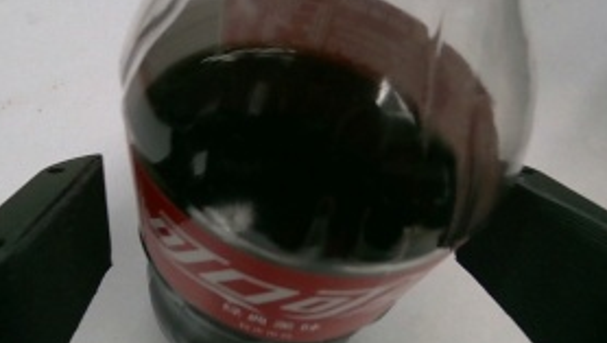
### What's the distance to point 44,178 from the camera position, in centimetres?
Around 8.5 cm.

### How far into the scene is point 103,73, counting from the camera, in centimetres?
19.3 cm from the camera.

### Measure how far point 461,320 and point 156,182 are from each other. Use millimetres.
132 mm

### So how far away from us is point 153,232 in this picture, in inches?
Approximately 3.0 in.

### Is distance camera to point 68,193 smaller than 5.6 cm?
no

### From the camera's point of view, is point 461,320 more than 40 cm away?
no

